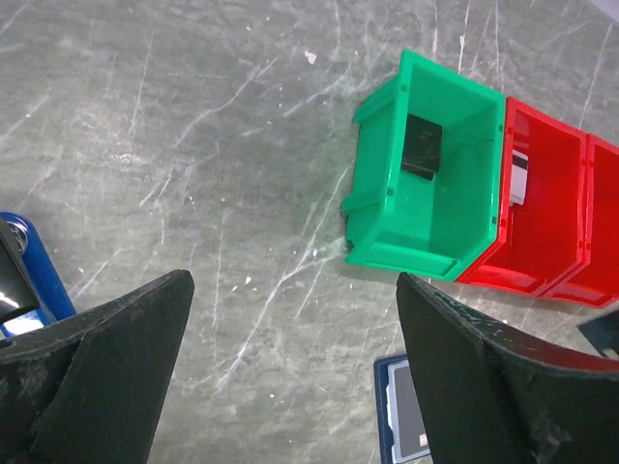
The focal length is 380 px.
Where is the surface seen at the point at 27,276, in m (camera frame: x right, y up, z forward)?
(-0.168, -0.025, 0.224)

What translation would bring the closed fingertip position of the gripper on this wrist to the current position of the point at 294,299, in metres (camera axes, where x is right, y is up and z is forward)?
(-0.014, -0.039, 0.192)

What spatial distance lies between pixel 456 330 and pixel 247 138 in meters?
0.28

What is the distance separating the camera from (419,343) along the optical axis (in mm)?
120

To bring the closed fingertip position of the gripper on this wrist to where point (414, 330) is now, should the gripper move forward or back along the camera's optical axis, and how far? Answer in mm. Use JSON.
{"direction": "back", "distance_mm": 24}

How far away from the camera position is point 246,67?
34.1cm

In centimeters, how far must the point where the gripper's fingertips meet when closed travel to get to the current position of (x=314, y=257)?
20.3

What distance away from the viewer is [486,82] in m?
0.46

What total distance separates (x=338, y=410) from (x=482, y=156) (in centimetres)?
27.4

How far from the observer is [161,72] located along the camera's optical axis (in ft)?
1.02

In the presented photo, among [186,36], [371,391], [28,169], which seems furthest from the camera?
[371,391]

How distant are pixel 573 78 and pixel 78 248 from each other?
638mm

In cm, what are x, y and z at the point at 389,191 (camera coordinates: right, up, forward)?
(6.3, 3.4, 29.8)

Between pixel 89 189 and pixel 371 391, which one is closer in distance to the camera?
pixel 89 189

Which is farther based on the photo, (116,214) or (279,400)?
(279,400)

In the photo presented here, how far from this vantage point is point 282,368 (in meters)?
0.33

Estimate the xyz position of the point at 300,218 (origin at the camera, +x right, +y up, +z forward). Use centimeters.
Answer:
(-0.8, 1.4, 34.9)

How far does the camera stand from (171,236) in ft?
1.00

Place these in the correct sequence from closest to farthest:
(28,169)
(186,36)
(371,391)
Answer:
(28,169), (186,36), (371,391)

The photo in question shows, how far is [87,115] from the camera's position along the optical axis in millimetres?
288

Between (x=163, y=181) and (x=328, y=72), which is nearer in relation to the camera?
(x=163, y=181)

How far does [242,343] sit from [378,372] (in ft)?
0.45

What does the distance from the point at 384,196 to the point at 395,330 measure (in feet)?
0.51

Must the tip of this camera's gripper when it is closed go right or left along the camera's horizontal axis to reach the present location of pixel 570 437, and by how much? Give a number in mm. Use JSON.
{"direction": "right", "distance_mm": 37}

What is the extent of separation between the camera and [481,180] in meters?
0.35

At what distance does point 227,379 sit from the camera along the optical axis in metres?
0.31
